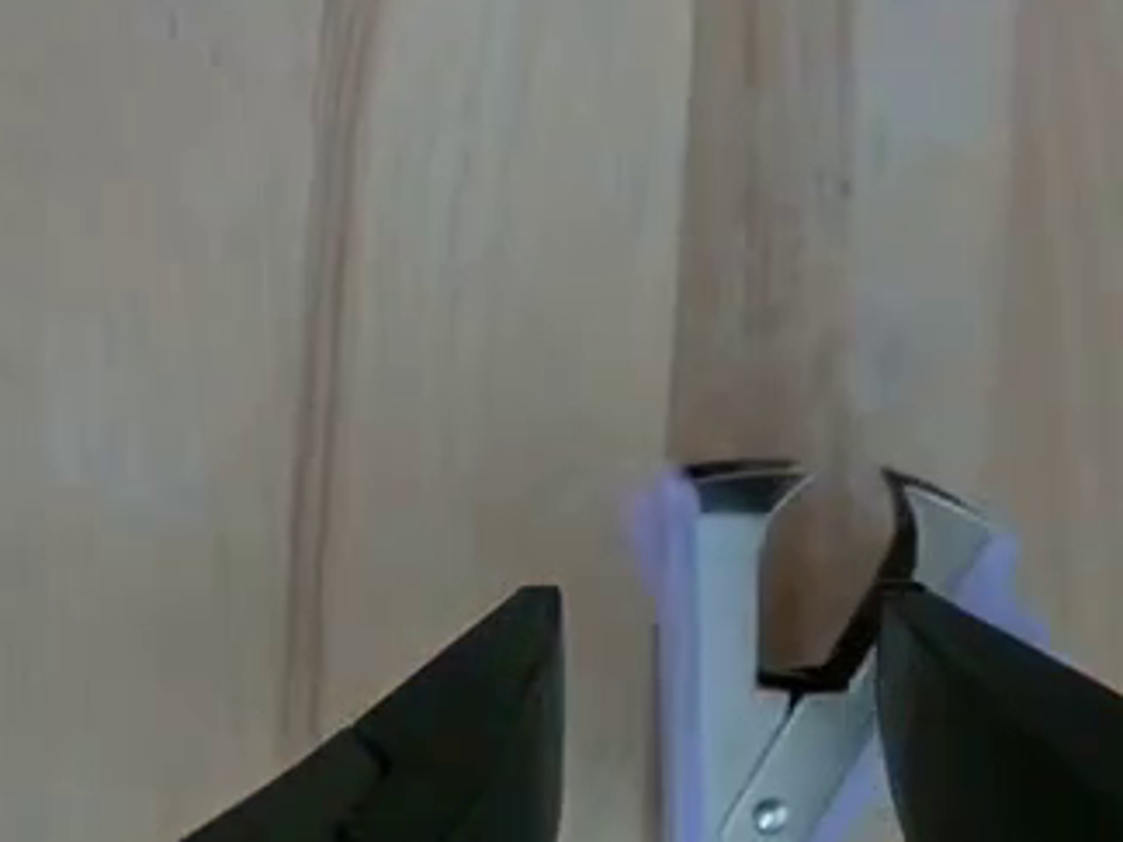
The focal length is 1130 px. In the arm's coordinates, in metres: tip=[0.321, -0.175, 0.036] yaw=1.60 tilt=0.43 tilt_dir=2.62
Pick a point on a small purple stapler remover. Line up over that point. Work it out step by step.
Small purple stapler remover: pixel (774, 760)
Going straight down, the gripper lands at: (620, 577)
Offset right in the picture ≈ 0.016 m
Offset up in the picture ≈ -0.020 m
Picture right, in the arm's axes = (cos(yaw), sin(yaw)) = (cos(1.60), sin(1.60)) = (-0.029, 1.000)
Picture up, in the arm's axes = (-sin(yaw), cos(yaw)) = (-1.000, -0.029)
Move = offset right × picture right + offset up × picture up = 0.016 × (-0.029, 1.000) + (-0.020) × (-1.000, -0.029) = (0.020, 0.017) m
Goal = tip + move = (0.321, -0.175) + (0.020, 0.017) = (0.341, -0.158) m
Distance to move = √(0.020² + 0.017²) = 0.026 m
Lined up to begin with (within 0.02 m)? 0.026 ≥ 0.02, so no
